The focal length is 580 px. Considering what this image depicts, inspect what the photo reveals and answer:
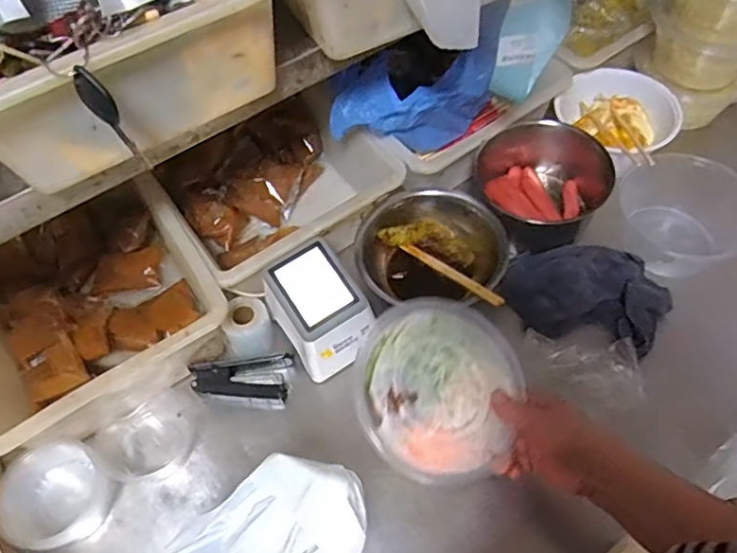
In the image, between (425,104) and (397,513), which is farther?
(425,104)

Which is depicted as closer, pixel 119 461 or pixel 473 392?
pixel 473 392

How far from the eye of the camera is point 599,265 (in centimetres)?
72.1

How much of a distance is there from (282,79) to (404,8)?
0.439ft

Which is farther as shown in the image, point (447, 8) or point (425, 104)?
point (425, 104)

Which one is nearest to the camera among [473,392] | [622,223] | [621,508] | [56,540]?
[621,508]

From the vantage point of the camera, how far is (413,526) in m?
0.626

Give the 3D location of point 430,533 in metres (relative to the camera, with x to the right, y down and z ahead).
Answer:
(0.067, 0.277, 0.625)

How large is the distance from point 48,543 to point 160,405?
16.9cm

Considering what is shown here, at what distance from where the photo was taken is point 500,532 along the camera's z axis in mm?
624

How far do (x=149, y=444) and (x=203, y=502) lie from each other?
0.096 m

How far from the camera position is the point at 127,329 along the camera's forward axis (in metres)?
0.714

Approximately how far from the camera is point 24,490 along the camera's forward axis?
592 mm

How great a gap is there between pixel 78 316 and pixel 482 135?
55.6cm

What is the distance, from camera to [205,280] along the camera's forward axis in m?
0.645

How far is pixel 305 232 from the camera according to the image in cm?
68.6

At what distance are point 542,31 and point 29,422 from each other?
646 millimetres

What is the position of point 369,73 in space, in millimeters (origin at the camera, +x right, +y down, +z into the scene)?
(1, -243, 691)

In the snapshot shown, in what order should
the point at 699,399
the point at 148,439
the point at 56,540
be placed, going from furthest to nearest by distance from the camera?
1. the point at 699,399
2. the point at 148,439
3. the point at 56,540

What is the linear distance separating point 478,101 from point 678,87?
312 millimetres

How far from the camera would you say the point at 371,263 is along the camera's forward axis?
28.67 inches

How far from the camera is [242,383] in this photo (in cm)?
68.3

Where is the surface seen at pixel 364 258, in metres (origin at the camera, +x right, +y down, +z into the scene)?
(-0.005, -0.023, 0.720)
